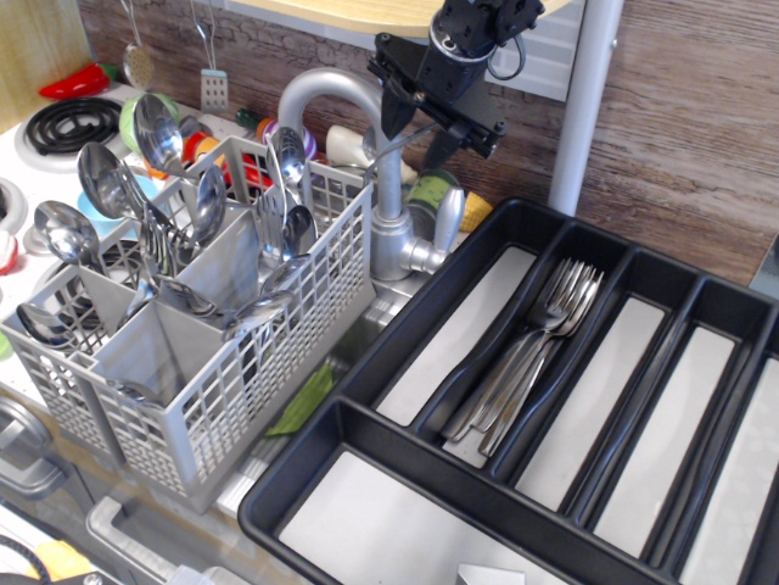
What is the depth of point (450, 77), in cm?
44.4
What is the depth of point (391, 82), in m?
0.478
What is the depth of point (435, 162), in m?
0.507
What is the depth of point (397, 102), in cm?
48.6
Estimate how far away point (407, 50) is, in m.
0.472
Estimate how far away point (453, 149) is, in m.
0.486
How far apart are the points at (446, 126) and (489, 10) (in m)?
0.096
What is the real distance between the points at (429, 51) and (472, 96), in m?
0.045
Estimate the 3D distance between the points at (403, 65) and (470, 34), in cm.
6.9
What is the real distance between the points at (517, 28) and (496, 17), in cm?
3.0
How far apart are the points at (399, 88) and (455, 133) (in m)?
0.047
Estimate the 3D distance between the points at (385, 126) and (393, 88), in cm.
3.8
